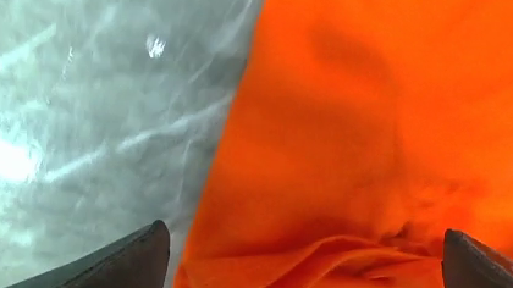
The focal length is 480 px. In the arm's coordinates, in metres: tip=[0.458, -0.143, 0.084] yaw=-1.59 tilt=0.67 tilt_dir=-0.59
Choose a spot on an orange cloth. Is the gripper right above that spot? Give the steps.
Orange cloth: at (456, 40)
Where the gripper would land: (252, 176)
Gap right in the picture ≈ 0.098 m
Gap up in the picture ≈ 0.056 m
Picture right, in the arm's axes = (cos(yaw), sin(yaw)) = (cos(-1.59), sin(-1.59)) = (-0.019, -1.000)
Picture up, in the arm's axes = (-sin(yaw), cos(yaw)) = (1.000, -0.019)
Move = gap right × picture right + gap up × picture up = 0.098 × (-0.019, -1.000) + 0.056 × (1.000, -0.019) = (0.054, -0.099) m
Goal = tip + move = (0.458, -0.143) + (0.054, -0.099) = (0.512, -0.242) m
Distance to move = √(0.054² + (-0.099)²) = 0.113 m
Lined up (within 0.02 m)? 0.113 ≥ 0.02, so no
